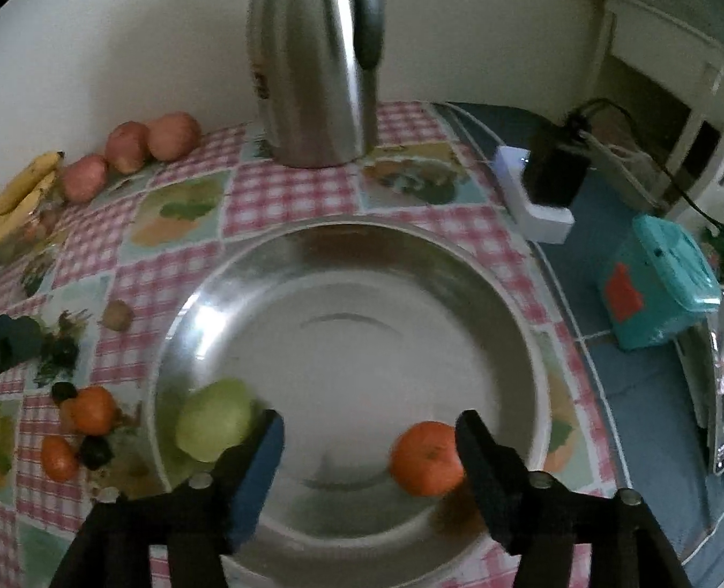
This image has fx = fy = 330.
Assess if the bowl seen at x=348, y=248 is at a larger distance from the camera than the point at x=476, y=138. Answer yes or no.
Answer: no
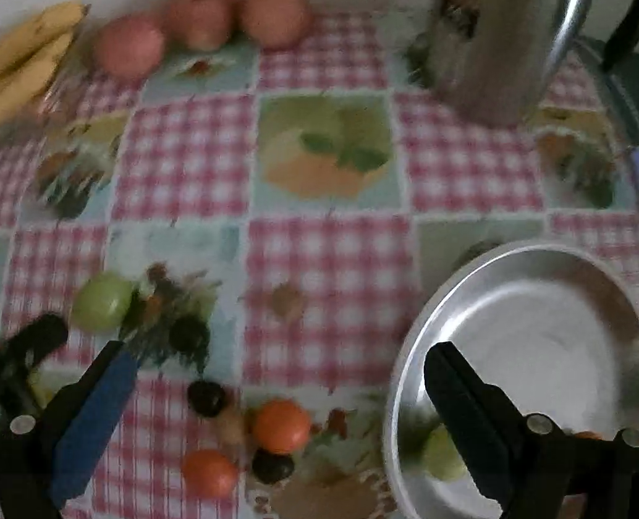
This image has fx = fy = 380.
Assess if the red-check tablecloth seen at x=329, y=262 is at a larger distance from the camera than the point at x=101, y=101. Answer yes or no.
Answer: no
